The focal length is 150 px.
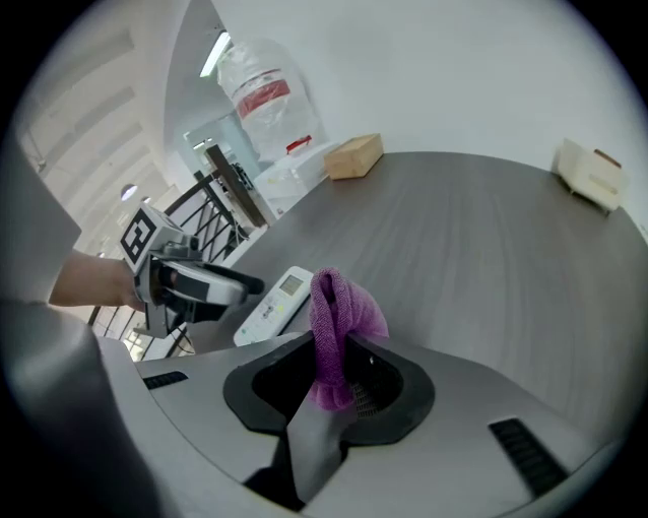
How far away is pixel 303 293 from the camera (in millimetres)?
191

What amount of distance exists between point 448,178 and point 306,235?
1.152 ft

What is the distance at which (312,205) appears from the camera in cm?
38.3

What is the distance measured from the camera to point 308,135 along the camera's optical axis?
1.548 ft

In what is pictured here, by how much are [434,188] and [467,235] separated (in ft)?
0.492

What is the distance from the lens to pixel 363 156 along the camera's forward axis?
0.377 metres

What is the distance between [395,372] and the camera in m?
0.056

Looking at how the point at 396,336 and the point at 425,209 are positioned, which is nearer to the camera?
the point at 396,336

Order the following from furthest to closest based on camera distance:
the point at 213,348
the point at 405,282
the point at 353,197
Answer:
1. the point at 353,197
2. the point at 213,348
3. the point at 405,282

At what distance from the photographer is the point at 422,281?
15.6 cm

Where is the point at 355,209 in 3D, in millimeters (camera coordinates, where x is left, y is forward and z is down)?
(-65, 298, -100)

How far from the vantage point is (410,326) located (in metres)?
0.132

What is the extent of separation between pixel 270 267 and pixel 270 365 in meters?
0.224

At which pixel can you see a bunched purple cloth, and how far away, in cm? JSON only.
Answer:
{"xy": [338, 322], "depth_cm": 9.9}

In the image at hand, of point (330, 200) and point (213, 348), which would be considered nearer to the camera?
point (213, 348)

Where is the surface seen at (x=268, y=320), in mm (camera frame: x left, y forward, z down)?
(67, 173, 74)

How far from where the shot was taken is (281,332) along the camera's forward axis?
0.173m

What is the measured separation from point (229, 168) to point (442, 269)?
6.880ft
